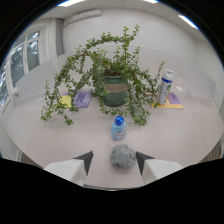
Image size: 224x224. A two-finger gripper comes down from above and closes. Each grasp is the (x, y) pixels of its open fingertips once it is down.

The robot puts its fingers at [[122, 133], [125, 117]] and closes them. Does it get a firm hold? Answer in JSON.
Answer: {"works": true}

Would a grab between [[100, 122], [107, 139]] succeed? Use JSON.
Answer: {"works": false, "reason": "misses"}

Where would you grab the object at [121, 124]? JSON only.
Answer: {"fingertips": [[108, 124], [129, 125]]}

